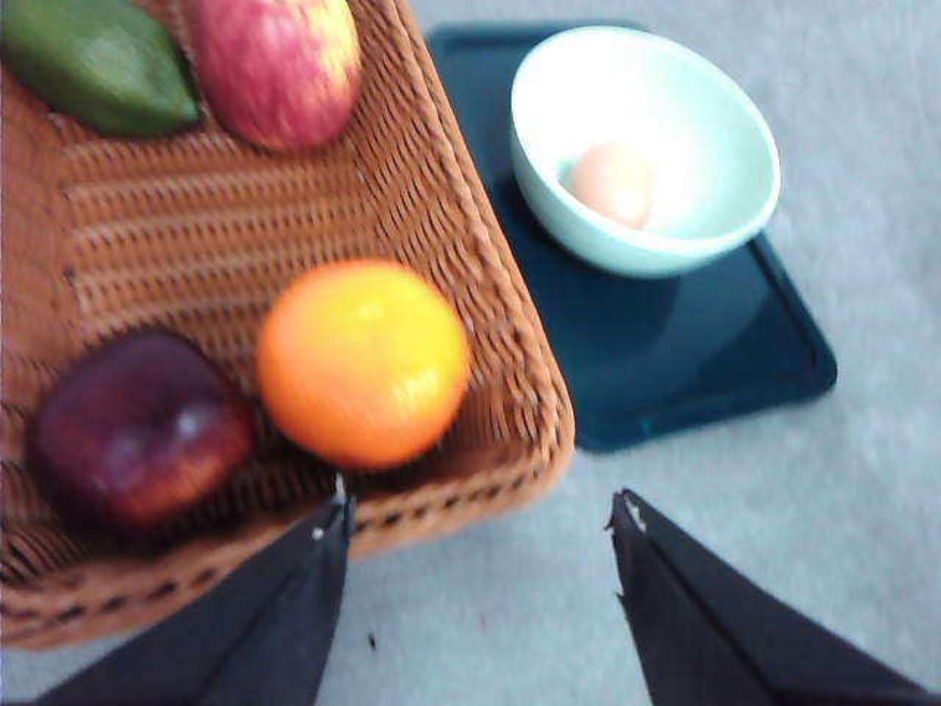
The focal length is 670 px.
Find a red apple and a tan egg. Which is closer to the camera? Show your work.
Red apple: pixel (280, 72), depth ≈ 27.4 cm
Tan egg: pixel (612, 183), depth ≈ 36.9 cm
Depths: 27.4 < 36.9
Closer: red apple
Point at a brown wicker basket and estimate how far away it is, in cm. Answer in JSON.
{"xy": [181, 231], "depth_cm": 29.5}
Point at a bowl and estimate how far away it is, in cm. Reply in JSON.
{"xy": [593, 87], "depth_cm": 37.8}
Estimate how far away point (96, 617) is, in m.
0.177
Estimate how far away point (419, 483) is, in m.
0.249
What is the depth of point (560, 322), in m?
0.334
